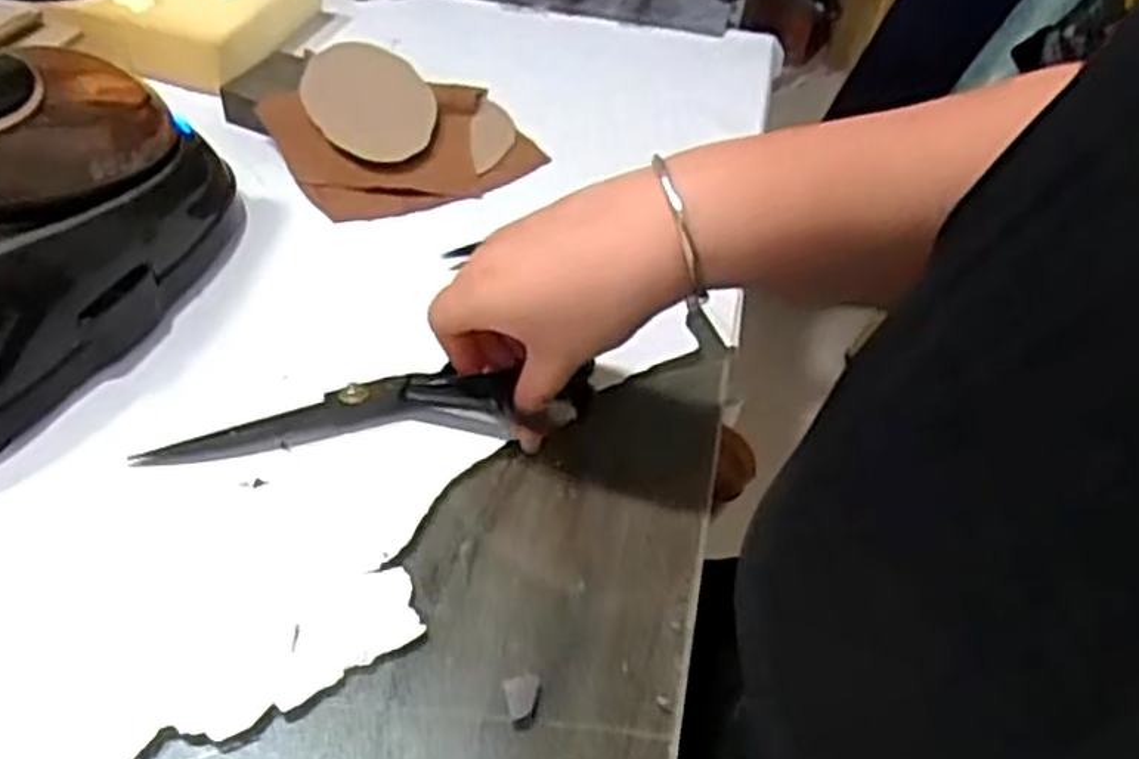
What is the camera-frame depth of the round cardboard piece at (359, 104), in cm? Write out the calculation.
Edge pixels: (300, 101), (437, 101)
True span parallel to the image plane: about 9.4 cm
Apparent span = 437 - 300 = 137 px
Focal length: about 970 px
Distance = focal length * true span / apparent span = 970 * 9.4 / 137 = 66.6 cm
